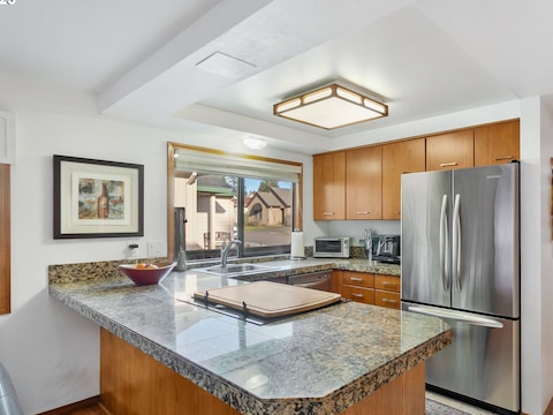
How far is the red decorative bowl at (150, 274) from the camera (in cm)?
237.5
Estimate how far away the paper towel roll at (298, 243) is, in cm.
392.6
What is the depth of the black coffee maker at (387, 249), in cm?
370.9
